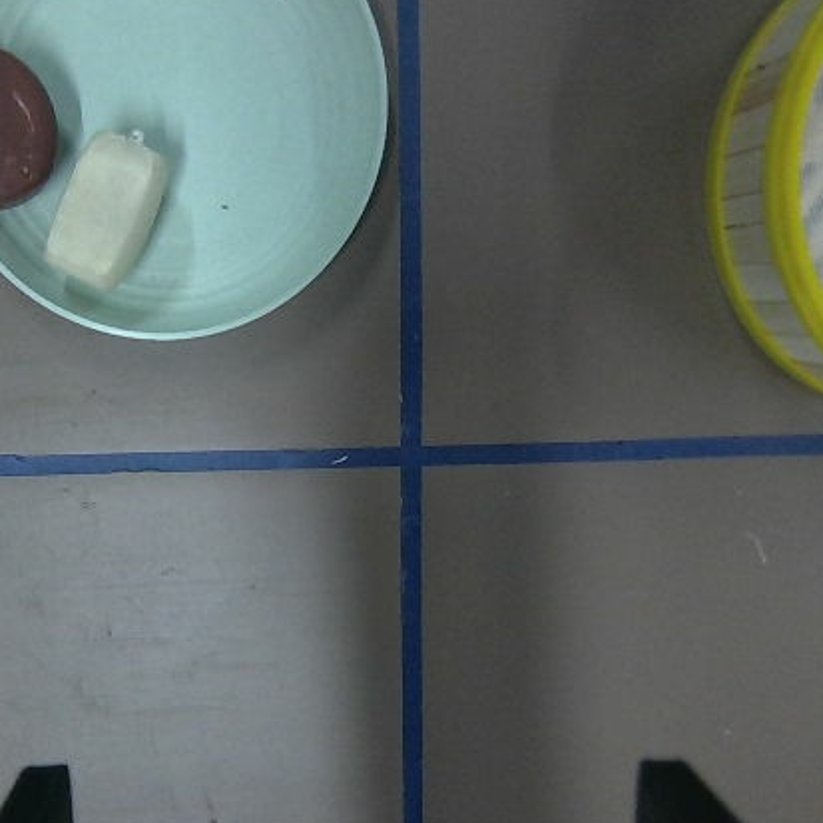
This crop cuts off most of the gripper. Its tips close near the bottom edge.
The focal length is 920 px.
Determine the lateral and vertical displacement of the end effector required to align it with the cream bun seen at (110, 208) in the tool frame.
Shift 8.5 centimeters to the left and 13.5 centimeters up.
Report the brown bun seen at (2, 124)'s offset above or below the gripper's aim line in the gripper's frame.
It's 16.9 centimeters up.
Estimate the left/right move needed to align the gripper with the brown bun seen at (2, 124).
From here, 12.9 centimeters to the left.
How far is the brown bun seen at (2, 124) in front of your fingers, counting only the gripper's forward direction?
24.6 centimeters or so.
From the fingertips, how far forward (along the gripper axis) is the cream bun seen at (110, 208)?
Approximately 25.2 centimeters.
